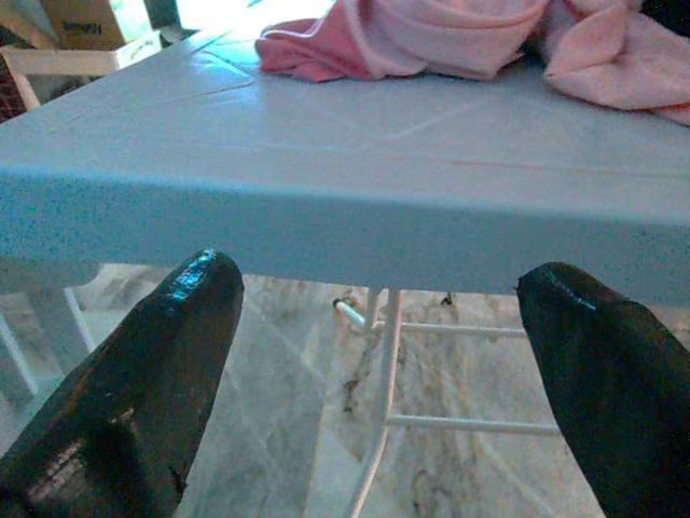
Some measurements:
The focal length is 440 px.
Report the point-to-point distance between the surface at <413, 337> and the surface at <366, 325>.
21.6 cm
What's the distance from my viewpoint to the surface at <485, 66>?
26.2 cm
What's the camera's distance to the surface at <211, 270>?
8.6 cm
What's the distance between the surface at <211, 270> and the surface at <375, 457>?
72.3 cm
What depth does the camera see the surface at <560, 496> at?
76.8 cm
Is the surface at <375, 457> in excess of 35 cm from the lens?
yes
Depth ordering question: the surface at <413, 337> in front of the surface at <366, 325> relative to the camera?
no
need distance the surface at <485, 66> to the surface at <311, 494>
75.9 cm
